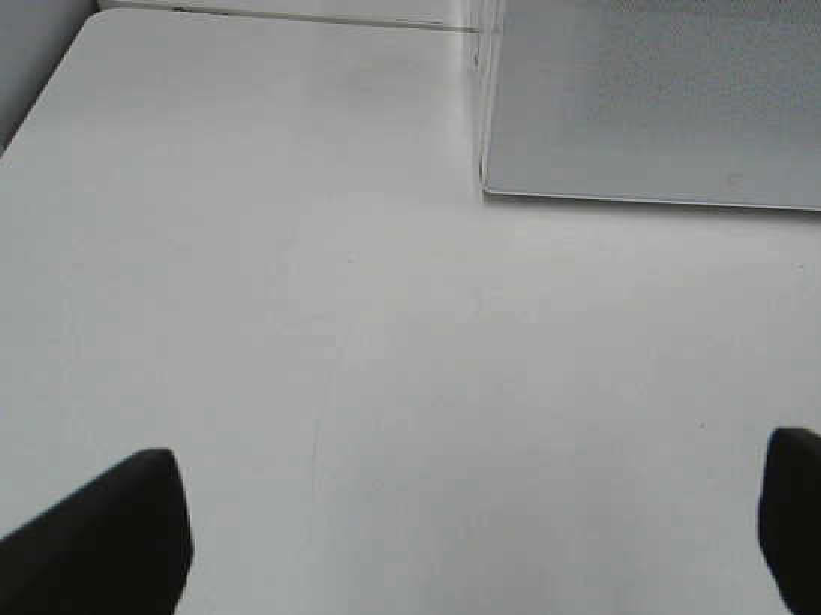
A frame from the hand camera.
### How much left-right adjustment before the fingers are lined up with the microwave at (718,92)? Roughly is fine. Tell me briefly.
16 centimetres right to line up with the microwave at (718,92).

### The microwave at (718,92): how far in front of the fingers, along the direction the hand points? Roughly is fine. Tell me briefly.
Something like 39 centimetres.

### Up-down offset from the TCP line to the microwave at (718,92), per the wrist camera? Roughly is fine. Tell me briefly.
Move 4 centimetres up.

